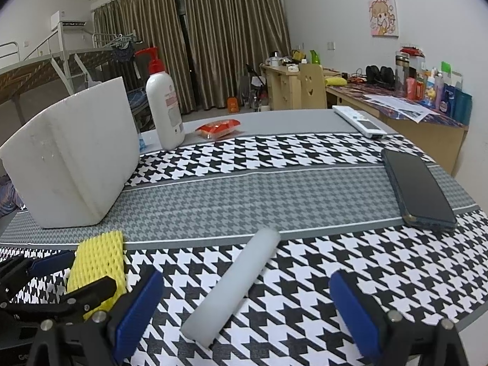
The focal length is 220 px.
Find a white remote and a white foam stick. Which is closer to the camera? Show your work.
White remote: pixel (360, 121), depth ~ 35.6 cm
White foam stick: pixel (233, 288), depth ~ 14.2 cm
Compare the depths: 14.2 < 35.6
Closer: white foam stick
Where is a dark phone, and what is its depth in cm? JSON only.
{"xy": [418, 189], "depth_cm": 19.2}
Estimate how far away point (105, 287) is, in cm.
13.3
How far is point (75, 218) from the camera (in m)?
0.22
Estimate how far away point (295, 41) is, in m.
2.44
